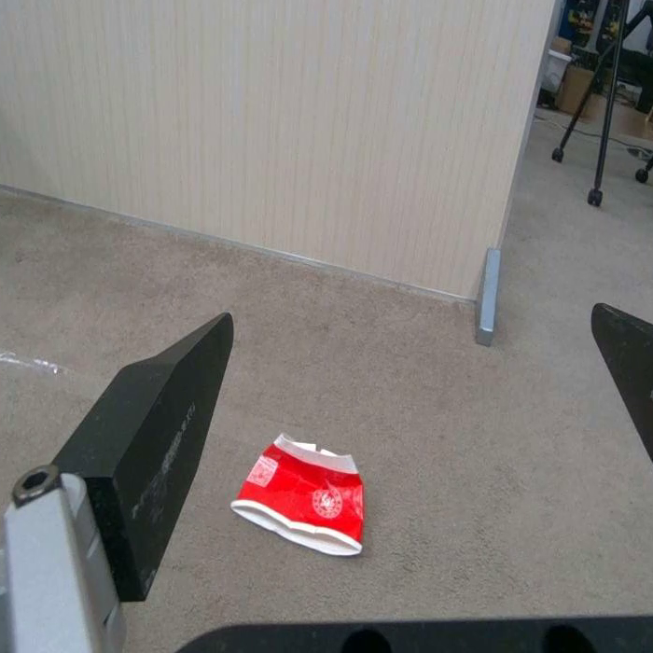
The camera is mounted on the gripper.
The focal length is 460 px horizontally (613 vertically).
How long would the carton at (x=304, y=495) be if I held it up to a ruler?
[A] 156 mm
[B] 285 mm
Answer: A
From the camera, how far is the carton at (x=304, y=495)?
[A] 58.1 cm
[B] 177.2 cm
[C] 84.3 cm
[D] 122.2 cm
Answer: A
